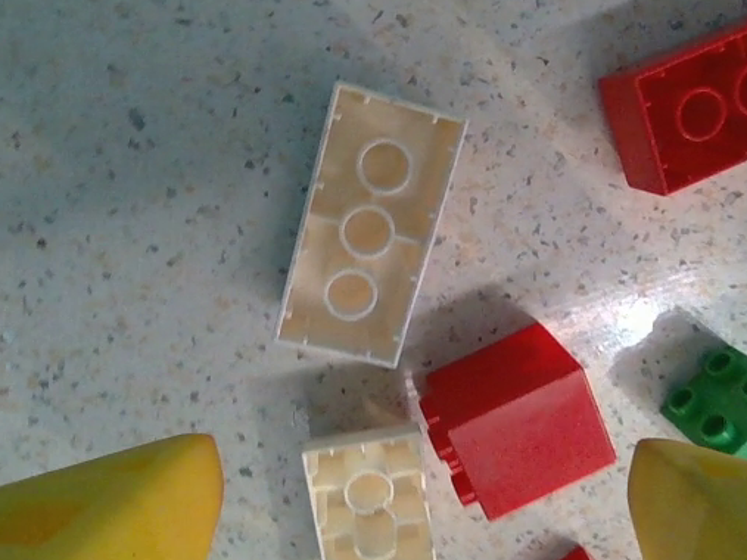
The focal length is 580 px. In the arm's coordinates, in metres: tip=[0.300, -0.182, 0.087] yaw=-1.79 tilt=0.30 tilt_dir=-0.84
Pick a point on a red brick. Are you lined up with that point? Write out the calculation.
Red brick: pixel (511, 420)
Spot straight below the gripper: (387, 347)
Error right in the image ≈ 0.030 m
Error up in the image ≈ -0.019 m
Image right, in the arm's axes = (cos(yaw), sin(yaw)) = (cos(-1.79), sin(-1.79)) = (-0.217, -0.976)
Image up, in the arm's axes = (-sin(yaw), cos(yaw)) = (0.976, -0.217)
Move = error right × image right + error up × image up = 0.030 × (-0.217, -0.976) + (-0.019) × (0.976, -0.217) = (-0.025, -0.025) m
Goal = tip + move = (0.300, -0.182) + (-0.025, -0.025) = (0.275, -0.207) m
Distance to move = √((-0.025)² + (-0.025)²) = 0.035 m
Lined up (within 0.02 m)? 0.035 ≥ 0.02, so no
